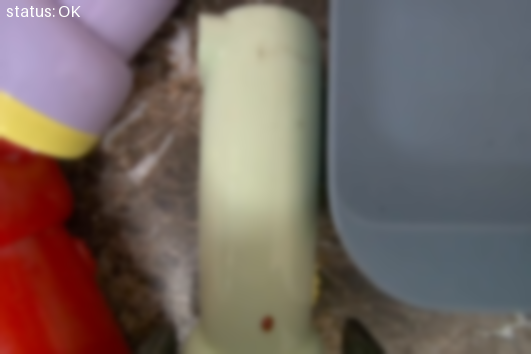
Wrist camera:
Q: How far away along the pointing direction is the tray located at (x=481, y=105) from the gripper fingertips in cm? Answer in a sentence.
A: Measured along the approach axis, the fingertips are short of the tray located at (x=481, y=105) by 3.7 cm.
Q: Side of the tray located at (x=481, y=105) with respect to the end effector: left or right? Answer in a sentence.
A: To reach the tray located at (x=481, y=105), the hand has to go right.
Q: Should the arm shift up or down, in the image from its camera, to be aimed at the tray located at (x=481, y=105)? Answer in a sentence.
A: In my own camera frame, to point at the tray located at (x=481, y=105) I have to go up.
